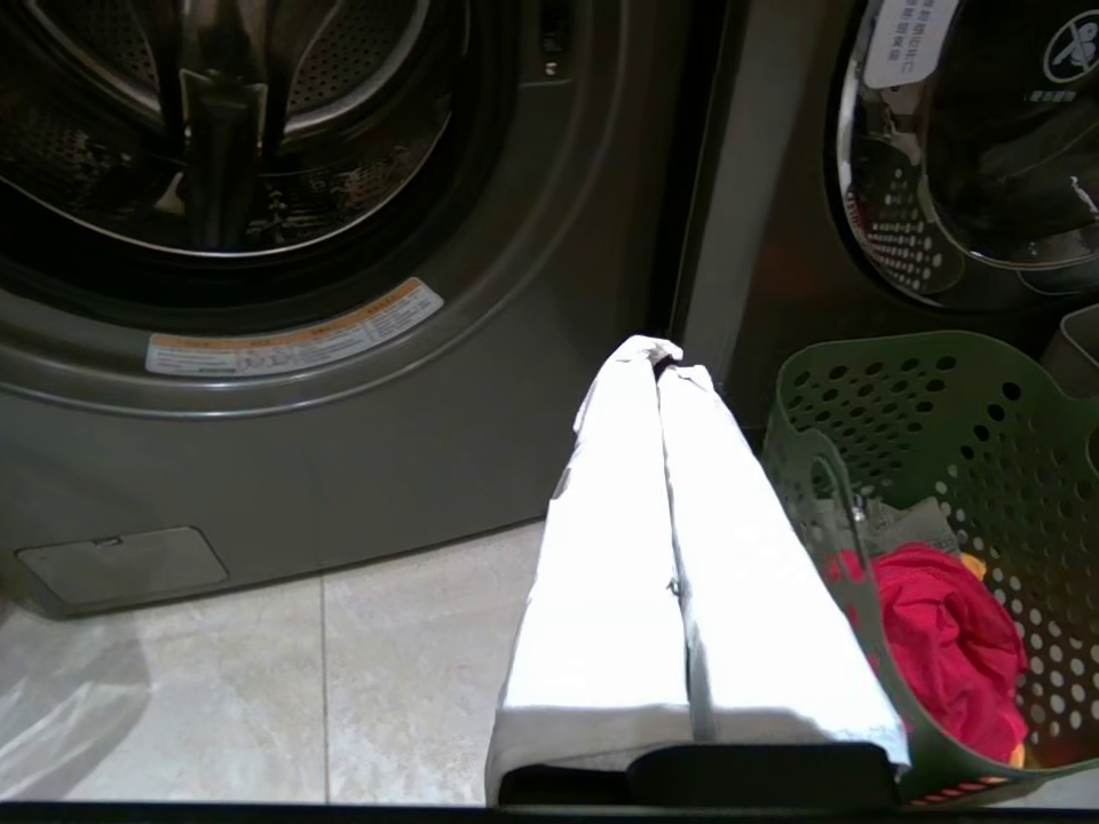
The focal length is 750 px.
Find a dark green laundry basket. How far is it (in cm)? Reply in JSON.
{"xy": [919, 416], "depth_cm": 78.9}
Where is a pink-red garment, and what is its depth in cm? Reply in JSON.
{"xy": [955, 642], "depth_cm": 68.7}
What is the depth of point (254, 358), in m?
0.621
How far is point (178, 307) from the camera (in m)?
0.579
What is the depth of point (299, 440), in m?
0.666
